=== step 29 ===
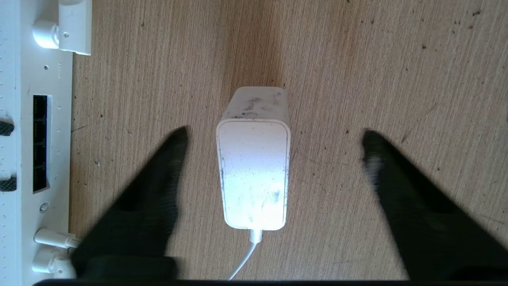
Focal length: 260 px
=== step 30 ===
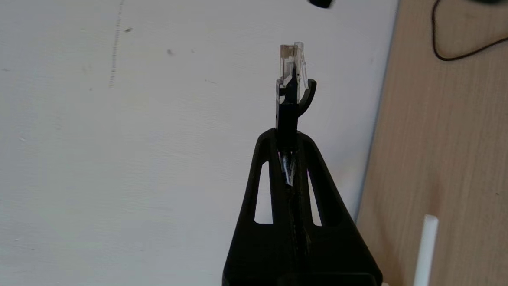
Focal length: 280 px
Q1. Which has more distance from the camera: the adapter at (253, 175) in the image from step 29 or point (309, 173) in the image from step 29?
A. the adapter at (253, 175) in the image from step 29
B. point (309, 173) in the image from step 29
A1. B

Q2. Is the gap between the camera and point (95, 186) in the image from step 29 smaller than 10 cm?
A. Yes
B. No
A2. B

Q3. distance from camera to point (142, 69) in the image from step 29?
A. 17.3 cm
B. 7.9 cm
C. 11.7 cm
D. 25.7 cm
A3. A

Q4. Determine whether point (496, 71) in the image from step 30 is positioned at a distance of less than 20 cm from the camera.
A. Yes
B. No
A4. B

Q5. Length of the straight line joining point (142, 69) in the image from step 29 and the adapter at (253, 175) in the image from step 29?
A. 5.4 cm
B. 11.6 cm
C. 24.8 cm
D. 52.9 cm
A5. B

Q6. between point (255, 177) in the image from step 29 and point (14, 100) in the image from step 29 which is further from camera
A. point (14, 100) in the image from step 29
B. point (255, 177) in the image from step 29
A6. A

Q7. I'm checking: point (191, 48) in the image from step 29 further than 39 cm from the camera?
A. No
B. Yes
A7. A

